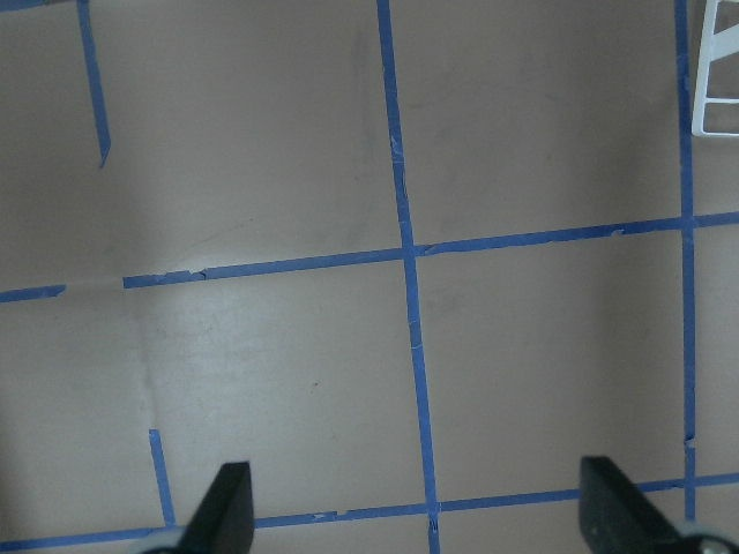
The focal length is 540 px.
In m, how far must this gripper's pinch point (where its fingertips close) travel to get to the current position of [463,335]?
0.319

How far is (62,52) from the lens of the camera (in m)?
0.439

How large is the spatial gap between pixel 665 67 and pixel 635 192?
0.335 feet

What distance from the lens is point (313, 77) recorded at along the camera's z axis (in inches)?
17.33

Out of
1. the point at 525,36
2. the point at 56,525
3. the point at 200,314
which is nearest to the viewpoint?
the point at 525,36

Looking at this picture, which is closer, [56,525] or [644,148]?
[644,148]

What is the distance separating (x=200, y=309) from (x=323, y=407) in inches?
5.51

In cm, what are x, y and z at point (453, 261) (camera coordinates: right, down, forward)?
(7.0, -1.4, 46.2)

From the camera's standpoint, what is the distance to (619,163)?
1.468ft

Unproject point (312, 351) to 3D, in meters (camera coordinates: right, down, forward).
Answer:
(-0.053, 0.066, 0.475)

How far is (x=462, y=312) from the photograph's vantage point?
468mm

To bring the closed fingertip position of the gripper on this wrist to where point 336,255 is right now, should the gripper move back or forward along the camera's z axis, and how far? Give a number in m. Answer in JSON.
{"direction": "forward", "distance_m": 0.302}

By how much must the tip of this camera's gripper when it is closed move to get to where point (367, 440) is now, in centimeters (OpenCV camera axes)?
(-1.5, 9.1, 32.7)

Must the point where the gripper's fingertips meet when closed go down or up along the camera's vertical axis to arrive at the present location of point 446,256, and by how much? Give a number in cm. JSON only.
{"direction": "up", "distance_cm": 7.5}

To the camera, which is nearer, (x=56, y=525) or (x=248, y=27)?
(x=248, y=27)

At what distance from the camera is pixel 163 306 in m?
0.471

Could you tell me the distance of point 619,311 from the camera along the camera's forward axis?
0.467m

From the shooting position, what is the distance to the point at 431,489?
494 millimetres

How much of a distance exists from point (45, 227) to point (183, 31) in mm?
204

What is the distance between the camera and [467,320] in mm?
469

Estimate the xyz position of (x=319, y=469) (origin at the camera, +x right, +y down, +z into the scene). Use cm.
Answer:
(-4.8, 17.6, 49.2)

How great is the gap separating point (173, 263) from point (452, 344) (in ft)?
0.828

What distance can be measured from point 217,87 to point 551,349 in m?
0.361

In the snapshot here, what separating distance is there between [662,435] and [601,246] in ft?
0.603

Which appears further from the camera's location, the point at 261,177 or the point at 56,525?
the point at 56,525

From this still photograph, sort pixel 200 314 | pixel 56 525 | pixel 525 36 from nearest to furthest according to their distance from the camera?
pixel 525 36, pixel 200 314, pixel 56 525

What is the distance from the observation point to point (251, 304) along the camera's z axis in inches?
18.49
